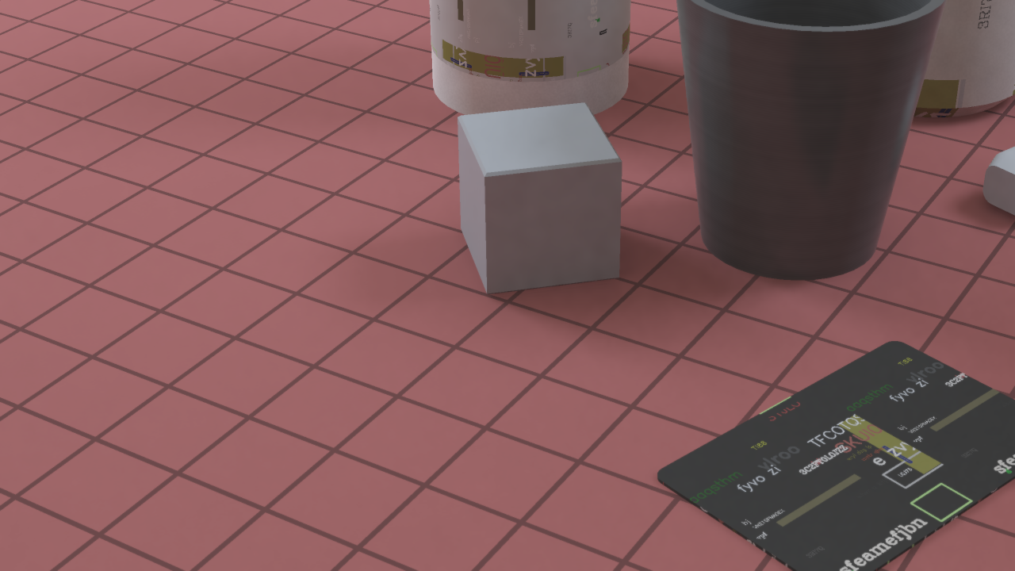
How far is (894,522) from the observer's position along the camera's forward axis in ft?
1.20

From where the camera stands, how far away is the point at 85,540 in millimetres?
365

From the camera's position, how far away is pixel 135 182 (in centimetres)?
50.8

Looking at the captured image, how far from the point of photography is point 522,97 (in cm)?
53.4

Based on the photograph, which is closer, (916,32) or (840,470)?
(840,470)

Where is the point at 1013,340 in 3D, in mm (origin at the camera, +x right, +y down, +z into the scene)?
(128, 14, 428)

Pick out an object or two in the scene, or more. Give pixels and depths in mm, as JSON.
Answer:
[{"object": "cube", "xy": [539, 197], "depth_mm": 437}]

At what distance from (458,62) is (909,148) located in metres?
0.14

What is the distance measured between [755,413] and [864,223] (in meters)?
0.08

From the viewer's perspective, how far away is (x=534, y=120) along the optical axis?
457 mm

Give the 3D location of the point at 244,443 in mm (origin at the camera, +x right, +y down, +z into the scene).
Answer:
(-61, 37, 394)

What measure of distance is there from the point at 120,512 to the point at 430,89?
231 mm

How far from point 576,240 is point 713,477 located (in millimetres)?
91

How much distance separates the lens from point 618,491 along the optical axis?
1.237 ft

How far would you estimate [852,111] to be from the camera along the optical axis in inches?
16.58

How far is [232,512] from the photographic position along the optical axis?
0.37 metres

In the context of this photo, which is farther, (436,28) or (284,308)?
(436,28)

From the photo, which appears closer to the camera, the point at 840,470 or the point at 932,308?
the point at 840,470
